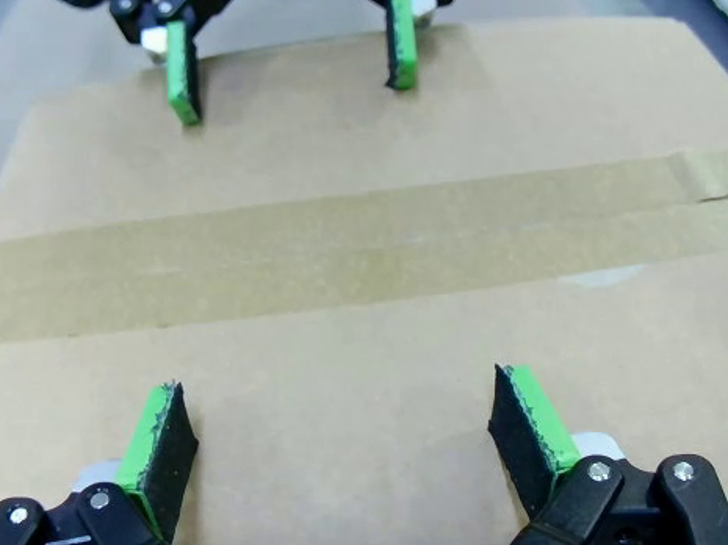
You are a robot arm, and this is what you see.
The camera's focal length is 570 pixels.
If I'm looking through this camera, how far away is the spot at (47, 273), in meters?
0.179 m
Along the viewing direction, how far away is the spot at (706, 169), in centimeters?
19.5 cm
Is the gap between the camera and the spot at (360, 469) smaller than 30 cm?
Yes
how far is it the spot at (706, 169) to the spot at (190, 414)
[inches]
8.0 in
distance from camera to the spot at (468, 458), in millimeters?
139 mm
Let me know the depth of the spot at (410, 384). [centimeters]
15.2 cm
